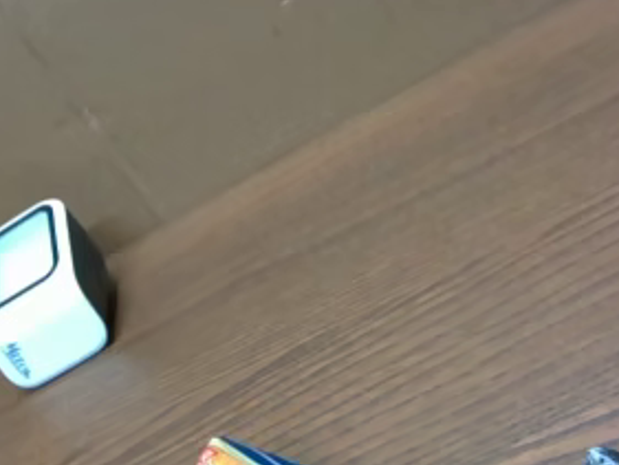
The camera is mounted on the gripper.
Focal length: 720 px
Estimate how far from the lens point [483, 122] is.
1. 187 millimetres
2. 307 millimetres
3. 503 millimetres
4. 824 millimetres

3.

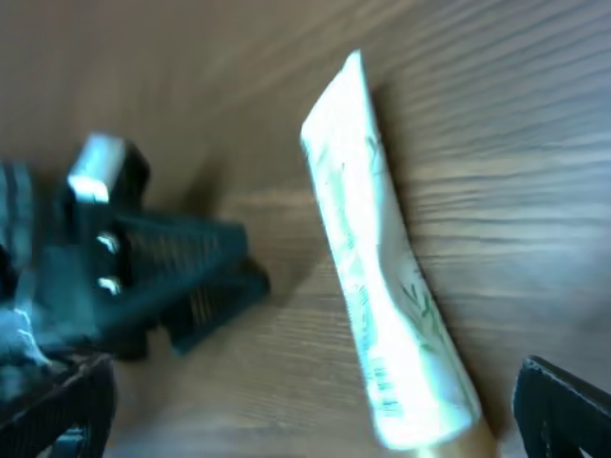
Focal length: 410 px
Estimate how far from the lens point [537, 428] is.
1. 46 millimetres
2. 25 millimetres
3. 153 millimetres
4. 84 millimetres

4.

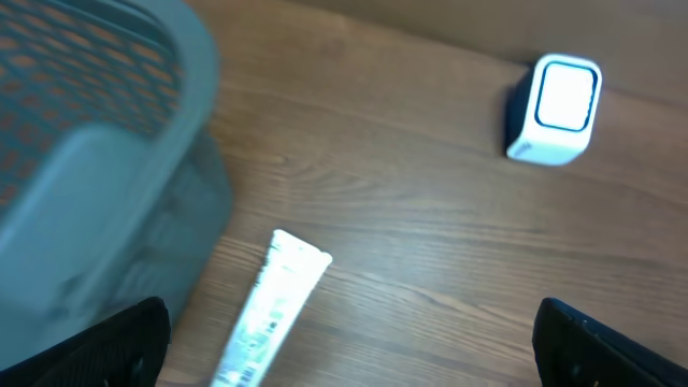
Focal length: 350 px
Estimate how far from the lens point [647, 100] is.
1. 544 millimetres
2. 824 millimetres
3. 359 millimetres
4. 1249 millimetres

1.

